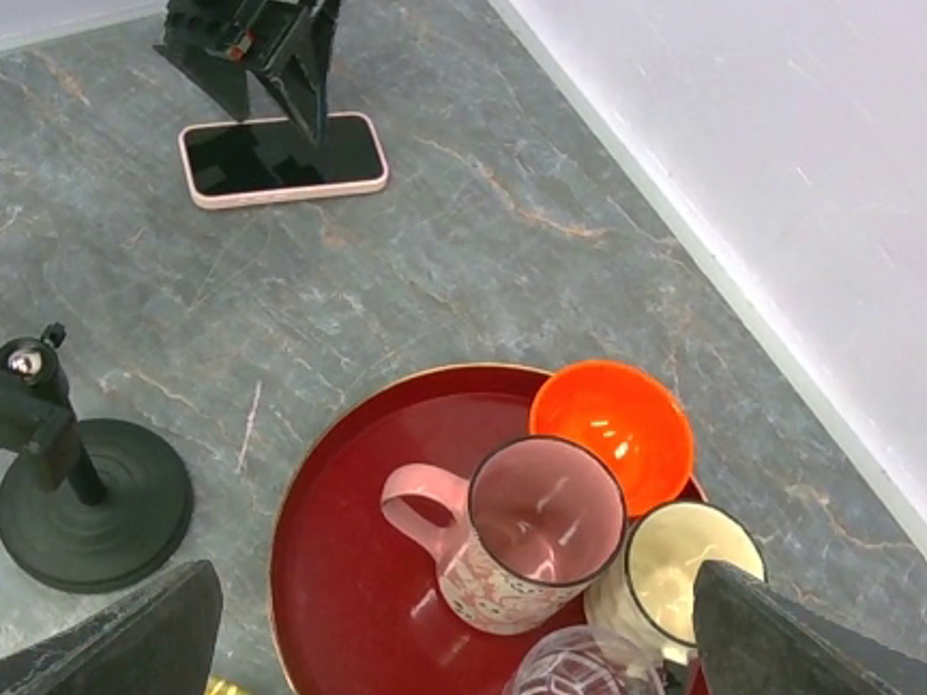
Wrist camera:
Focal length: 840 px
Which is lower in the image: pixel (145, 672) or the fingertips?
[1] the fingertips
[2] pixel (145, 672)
[2]
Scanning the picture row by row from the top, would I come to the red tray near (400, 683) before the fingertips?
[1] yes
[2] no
[2]
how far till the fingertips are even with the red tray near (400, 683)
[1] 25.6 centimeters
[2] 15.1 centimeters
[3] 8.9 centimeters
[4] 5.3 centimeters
[2]
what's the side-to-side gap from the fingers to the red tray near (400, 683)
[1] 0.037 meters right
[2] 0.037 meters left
[2]
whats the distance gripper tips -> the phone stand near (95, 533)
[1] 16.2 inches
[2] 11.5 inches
[1]
